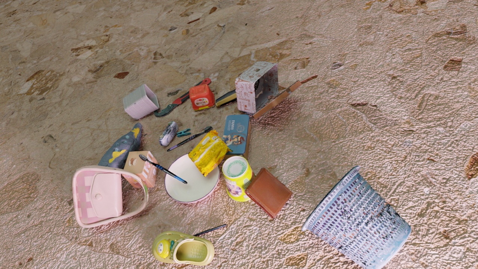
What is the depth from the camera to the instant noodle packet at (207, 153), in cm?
112.4
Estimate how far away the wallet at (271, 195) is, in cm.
102.6
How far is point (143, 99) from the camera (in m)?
1.34
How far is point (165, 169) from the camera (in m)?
1.11
